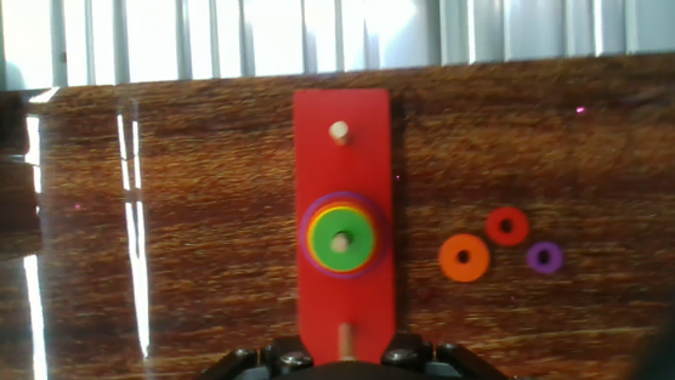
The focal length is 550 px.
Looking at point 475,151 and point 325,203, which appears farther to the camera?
point 475,151

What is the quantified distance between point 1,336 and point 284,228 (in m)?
0.193

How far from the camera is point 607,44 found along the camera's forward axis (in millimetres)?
343

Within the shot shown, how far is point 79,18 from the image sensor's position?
0.357m

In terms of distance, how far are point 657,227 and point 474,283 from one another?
0.396 ft

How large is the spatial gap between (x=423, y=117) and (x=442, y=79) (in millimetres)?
27

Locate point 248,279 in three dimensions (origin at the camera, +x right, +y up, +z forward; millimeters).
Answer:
(-57, -57, 352)

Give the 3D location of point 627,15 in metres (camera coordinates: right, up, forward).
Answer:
(0.183, 0.111, 0.343)

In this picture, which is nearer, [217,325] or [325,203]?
[325,203]

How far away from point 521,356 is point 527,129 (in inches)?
5.68

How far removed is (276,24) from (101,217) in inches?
6.52

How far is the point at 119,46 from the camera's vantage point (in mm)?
356

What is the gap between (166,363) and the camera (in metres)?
0.355

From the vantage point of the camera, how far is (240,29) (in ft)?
1.160

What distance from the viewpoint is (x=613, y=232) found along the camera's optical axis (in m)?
0.343

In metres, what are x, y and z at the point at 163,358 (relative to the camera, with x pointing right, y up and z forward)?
(-0.111, -0.108, 0.355)

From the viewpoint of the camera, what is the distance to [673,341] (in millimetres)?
341

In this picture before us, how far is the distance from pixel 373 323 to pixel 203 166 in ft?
0.479

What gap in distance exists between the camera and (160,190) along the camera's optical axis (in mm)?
354

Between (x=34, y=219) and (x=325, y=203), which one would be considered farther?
(x=34, y=219)

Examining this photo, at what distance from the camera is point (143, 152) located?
1.161 ft
